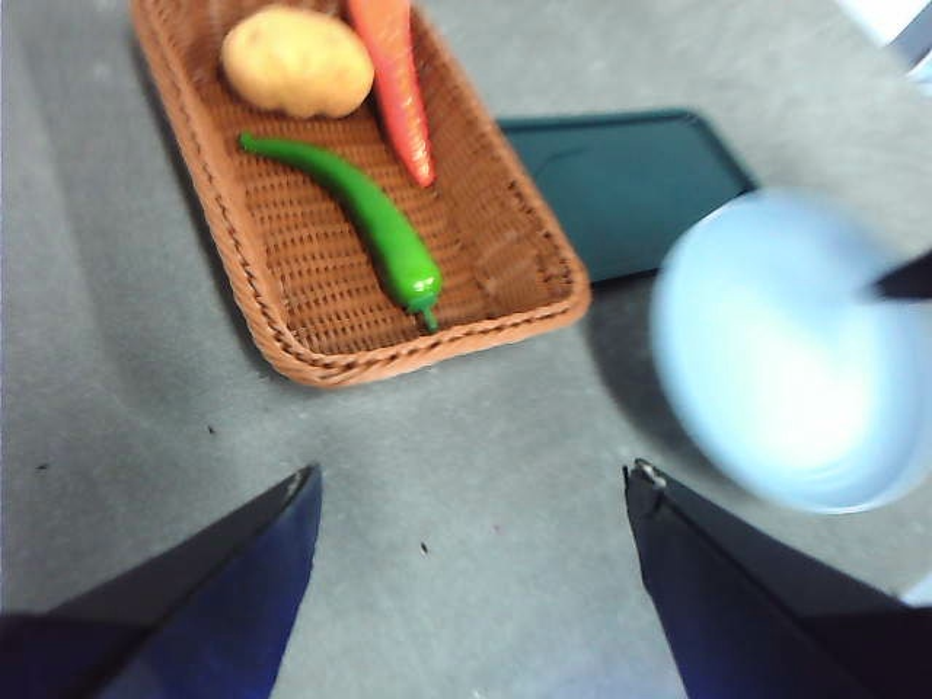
What's the distance from my viewpoint to the potato at pixel column 299, row 61? Give it in cm. Approx. 40.0 cm.
Euclidean distance, fingertips → the pepper at pixel column 357, row 204? Give it in cm. Approx. 30.3 cm.
The potato at pixel column 299, row 61 is on the left or the right of the end effector? Left.
The carrot at pixel column 396, row 88 — depth? Give it in cm. Approx. 43.6 cm.
To aim straight at the carrot at pixel column 396, row 88, how far up or down in the tool frame should the gripper travel? Give it in cm. Up by 8.0 cm.
Where does the carrot at pixel column 396, row 88 sit, left or right, with respect to the gripper? Left.
